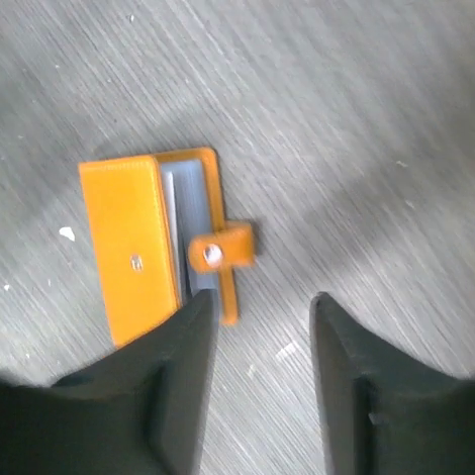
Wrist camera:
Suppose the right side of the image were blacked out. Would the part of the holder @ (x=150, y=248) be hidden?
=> No
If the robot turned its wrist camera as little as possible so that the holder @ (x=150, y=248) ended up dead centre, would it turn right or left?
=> Left
